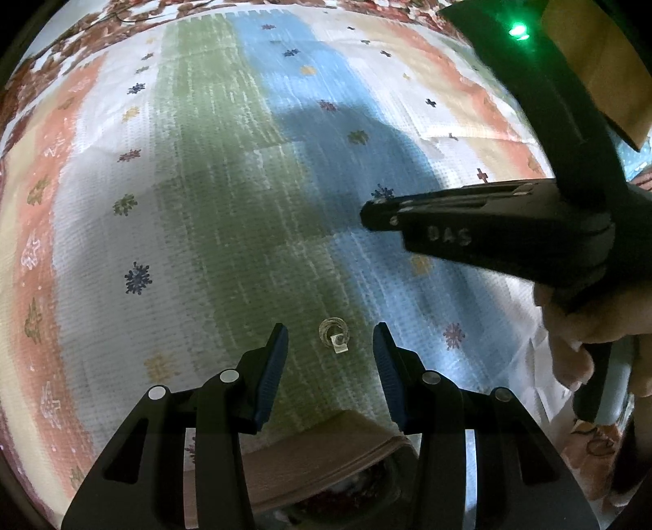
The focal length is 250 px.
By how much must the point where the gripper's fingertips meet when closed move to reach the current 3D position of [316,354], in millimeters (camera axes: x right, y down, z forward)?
(-8, 16, 15)

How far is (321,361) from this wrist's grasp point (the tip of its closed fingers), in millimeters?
26

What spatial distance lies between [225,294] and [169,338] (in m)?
0.046

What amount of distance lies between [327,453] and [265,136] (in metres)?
0.214

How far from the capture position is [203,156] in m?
0.160

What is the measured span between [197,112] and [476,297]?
0.951 ft

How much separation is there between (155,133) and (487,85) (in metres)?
0.621

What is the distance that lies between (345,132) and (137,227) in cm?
18.4

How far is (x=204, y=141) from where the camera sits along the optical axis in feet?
0.537

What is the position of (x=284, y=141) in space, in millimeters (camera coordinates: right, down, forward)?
(-36, -102, 179)

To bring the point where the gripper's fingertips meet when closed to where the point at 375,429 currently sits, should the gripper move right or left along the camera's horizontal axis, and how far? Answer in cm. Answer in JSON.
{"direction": "right", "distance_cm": 2.2}

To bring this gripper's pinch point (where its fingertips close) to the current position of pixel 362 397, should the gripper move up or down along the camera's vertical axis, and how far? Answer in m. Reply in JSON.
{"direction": "down", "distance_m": 0.047}

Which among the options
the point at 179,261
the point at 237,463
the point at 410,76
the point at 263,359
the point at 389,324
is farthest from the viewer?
the point at 410,76

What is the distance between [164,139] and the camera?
0.156 m

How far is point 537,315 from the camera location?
19.4 cm

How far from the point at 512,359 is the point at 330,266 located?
0.180m

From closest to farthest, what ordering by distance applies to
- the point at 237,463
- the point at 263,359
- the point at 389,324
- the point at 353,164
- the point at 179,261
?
the point at 237,463 → the point at 263,359 → the point at 179,261 → the point at 389,324 → the point at 353,164

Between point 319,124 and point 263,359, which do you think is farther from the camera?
point 319,124

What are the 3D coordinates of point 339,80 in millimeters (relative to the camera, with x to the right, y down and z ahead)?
(10, -207, 219)

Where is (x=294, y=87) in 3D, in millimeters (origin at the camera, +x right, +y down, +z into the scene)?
(-36, -180, 200)

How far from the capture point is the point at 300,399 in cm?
13.6

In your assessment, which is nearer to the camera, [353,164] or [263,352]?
[263,352]

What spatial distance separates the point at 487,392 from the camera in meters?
0.154

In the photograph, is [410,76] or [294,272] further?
[410,76]

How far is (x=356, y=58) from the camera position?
0.242 m

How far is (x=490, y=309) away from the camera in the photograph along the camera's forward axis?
0.181m

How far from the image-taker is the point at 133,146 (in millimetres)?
147
